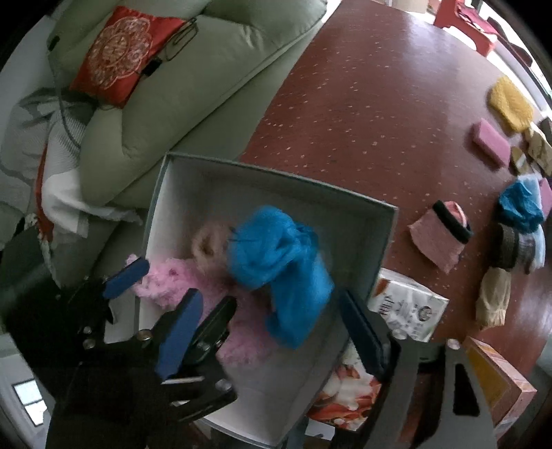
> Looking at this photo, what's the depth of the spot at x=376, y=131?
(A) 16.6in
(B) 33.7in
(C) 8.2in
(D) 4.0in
(C) 8.2in
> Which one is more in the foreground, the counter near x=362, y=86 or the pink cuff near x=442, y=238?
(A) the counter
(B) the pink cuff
(B) the pink cuff
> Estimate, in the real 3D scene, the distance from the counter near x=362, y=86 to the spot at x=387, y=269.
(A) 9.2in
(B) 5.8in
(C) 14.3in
(A) 9.2in
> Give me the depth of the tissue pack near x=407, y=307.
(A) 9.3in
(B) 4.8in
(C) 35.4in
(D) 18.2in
(B) 4.8in
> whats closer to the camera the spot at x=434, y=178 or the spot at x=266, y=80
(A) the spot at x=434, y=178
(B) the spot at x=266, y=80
(A) the spot at x=434, y=178
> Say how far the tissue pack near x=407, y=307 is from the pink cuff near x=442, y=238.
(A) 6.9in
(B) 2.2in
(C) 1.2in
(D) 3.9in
(D) 3.9in
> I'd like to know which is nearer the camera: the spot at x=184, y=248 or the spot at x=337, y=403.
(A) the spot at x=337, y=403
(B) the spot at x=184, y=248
(A) the spot at x=337, y=403
